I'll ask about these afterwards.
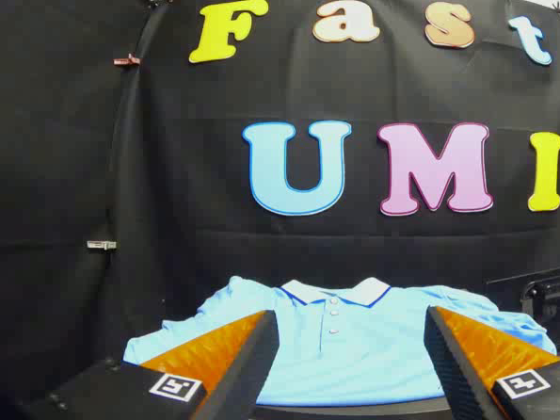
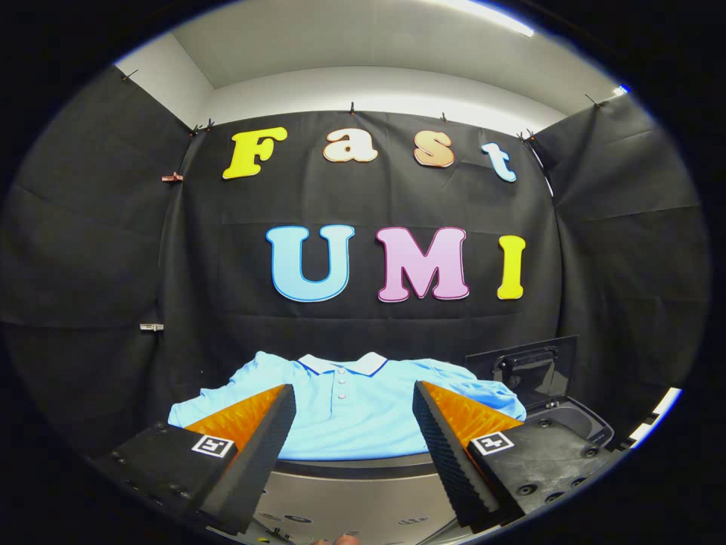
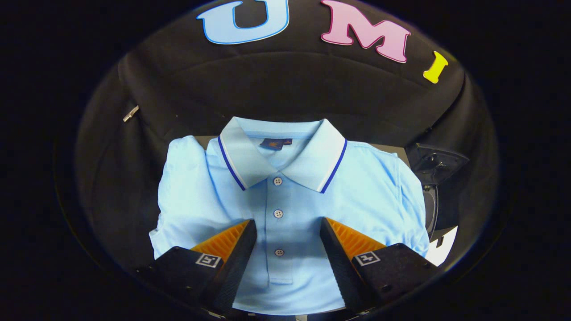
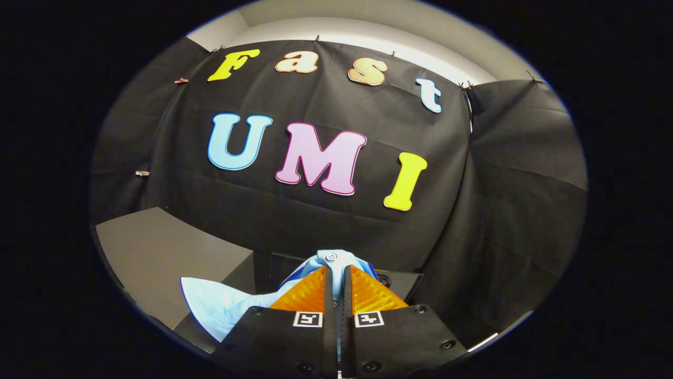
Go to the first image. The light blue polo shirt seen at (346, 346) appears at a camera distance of 10 inches.
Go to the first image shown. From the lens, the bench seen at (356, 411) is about 7 inches away.
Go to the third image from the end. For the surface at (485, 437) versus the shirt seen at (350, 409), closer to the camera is the surface at (485, 437).
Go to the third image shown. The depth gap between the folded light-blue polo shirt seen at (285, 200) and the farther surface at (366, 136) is 23 inches.
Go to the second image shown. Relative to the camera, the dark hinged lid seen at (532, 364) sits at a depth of 16 inches.
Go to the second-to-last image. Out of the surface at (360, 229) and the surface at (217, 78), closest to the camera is the surface at (360, 229).
